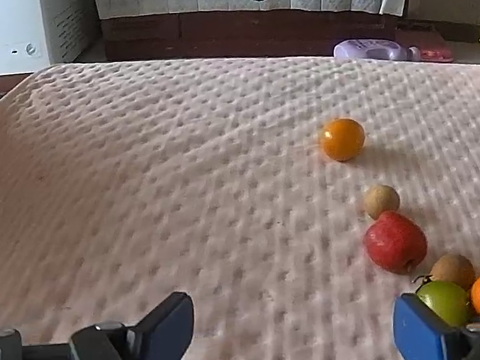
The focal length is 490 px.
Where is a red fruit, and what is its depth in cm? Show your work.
Location: (395, 243)
Opposite edges: (373, 223), (417, 265)
Size in the image = sqrt((417 - 373)^2 + (265 - 223)^2) = 61 px
Physical size: about 3.6 cm
Depth = focal length * physical size / size in the image = 490 * 3.6 / 61 = 28.9 cm
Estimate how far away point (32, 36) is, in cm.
151.3
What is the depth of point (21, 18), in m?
1.465
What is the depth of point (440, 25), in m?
2.106
